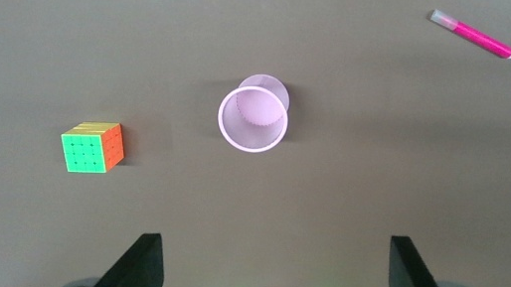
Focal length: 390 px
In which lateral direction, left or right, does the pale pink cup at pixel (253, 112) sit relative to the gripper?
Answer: left
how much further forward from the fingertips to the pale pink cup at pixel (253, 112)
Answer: 0.431 m
